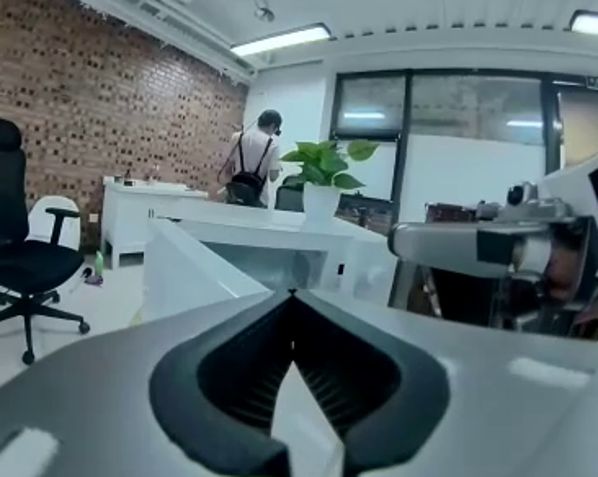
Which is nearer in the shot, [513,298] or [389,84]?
[513,298]

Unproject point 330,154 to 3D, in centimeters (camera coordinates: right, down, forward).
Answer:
(6.6, -17.1, 48.1)

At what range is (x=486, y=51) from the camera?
5.680 feet

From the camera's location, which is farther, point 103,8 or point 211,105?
point 211,105

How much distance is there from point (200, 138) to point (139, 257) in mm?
1646

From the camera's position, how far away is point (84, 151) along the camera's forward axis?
182.5 cm

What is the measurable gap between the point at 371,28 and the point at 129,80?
2.757 metres

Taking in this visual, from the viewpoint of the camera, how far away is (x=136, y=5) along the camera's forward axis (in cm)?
151.6

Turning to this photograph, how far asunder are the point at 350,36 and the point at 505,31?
5.786 feet

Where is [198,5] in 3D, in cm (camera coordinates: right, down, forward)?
(-115.2, -249.4, 182.4)

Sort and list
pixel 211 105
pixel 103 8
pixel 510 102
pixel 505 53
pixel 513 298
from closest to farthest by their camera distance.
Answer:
pixel 513 298 → pixel 103 8 → pixel 505 53 → pixel 510 102 → pixel 211 105

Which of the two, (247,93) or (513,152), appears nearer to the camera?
(513,152)

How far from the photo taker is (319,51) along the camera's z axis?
250.6cm

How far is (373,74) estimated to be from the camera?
2.597 m

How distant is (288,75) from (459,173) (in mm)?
2592

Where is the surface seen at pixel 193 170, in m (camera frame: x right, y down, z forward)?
(-1.373, -0.833, 2.957)

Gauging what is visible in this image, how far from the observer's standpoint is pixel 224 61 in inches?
106.30

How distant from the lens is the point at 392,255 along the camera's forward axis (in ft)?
1.561

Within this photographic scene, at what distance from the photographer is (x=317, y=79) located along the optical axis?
275.6 centimetres

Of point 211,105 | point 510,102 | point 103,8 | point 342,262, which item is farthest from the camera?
point 211,105

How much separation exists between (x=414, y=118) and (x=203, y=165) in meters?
2.760

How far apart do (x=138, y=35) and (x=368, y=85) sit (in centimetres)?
282.9

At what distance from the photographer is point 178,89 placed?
7.914ft
